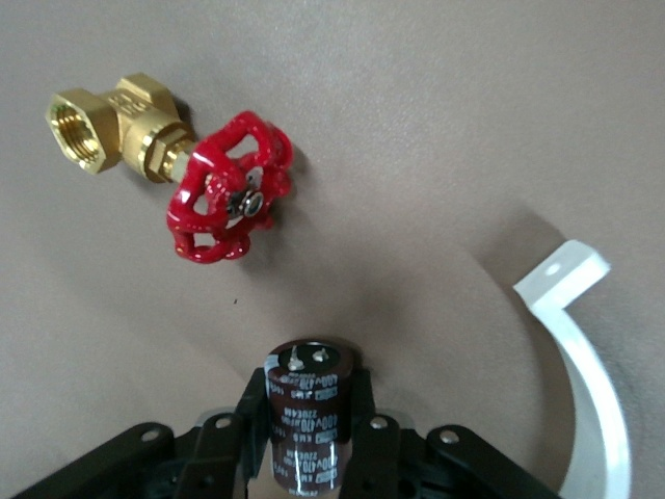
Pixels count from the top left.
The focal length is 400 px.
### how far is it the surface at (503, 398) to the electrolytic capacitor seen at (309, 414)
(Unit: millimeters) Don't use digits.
Seventy-six millimetres.

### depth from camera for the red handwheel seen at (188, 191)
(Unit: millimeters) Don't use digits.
One hundred ten millimetres.

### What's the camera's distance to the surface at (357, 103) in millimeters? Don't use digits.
One hundred forty-five millimetres.

